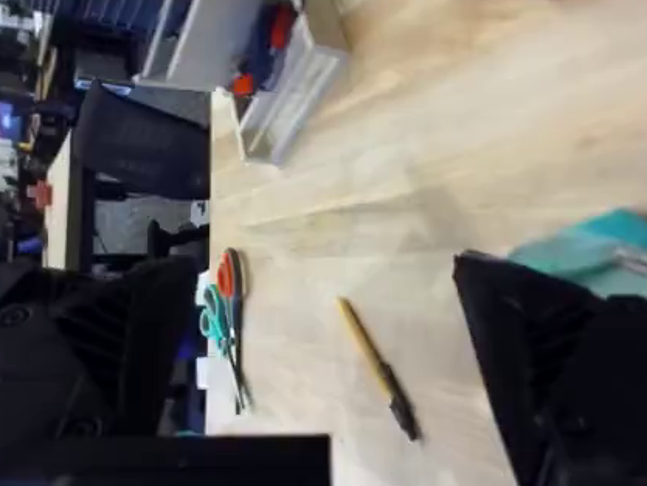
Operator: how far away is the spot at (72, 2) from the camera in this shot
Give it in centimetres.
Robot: The depth is 405.9 cm.
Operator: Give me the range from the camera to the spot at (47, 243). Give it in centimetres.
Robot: Depth: 256.3 cm.
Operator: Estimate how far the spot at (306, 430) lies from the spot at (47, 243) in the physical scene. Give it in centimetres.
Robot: It's about 234.2 cm.
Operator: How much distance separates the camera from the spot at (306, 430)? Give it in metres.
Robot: Looks like 0.579 m.
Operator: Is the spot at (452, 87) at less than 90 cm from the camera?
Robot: Yep.
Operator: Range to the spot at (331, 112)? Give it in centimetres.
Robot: Around 55.4 cm.
